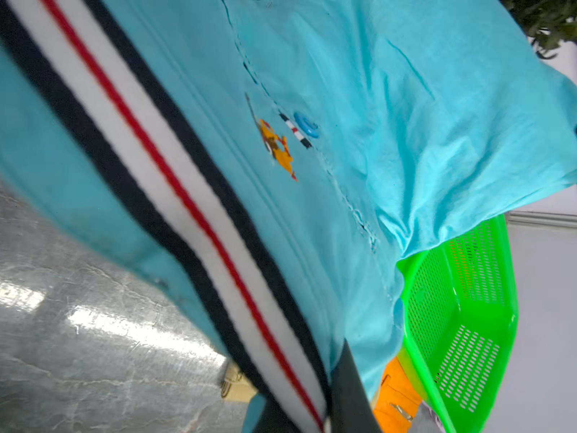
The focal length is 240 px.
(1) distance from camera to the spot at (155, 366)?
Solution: About 23.8 cm.
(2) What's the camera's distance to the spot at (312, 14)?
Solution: About 19.3 cm.
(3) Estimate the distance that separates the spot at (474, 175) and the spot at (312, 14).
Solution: About 18.0 cm.
